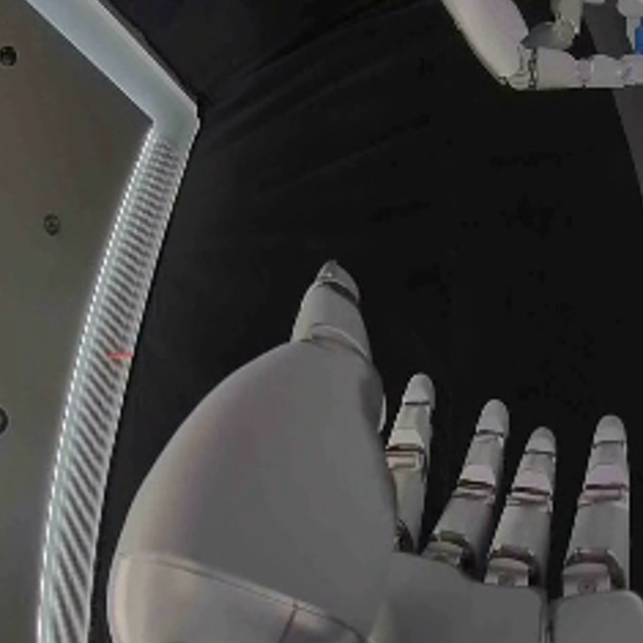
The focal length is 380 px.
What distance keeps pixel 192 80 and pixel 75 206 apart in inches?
29.34

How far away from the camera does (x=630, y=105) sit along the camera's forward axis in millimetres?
285

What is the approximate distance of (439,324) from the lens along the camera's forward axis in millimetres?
661

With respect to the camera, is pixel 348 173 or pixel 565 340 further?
pixel 348 173

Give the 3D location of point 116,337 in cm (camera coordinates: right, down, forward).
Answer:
(-81.7, 4.8, 136.5)

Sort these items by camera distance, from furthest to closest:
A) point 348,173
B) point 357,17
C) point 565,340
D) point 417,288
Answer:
point 357,17, point 348,173, point 417,288, point 565,340

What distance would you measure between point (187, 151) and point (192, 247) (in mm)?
581

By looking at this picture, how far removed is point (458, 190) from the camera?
2.370 feet

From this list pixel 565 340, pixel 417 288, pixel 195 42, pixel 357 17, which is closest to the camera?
pixel 565 340

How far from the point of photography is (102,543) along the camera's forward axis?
45.91 inches

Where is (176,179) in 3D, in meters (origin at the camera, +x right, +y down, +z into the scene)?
(-0.672, -0.525, 1.615)

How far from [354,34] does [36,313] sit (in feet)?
4.629

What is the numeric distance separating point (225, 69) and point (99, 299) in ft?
3.197

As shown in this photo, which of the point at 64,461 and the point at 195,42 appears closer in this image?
the point at 64,461

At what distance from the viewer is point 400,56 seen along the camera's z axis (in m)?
0.964

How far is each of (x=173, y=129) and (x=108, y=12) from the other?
0.597 metres

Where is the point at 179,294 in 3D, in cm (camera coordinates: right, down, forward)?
(-50.7, -8.0, 128.3)

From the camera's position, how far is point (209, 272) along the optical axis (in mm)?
1197

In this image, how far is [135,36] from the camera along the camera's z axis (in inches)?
59.31

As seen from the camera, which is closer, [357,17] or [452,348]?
[452,348]

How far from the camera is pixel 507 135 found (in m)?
0.684

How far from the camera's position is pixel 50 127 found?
4.188 ft

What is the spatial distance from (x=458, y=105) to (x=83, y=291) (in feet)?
4.678
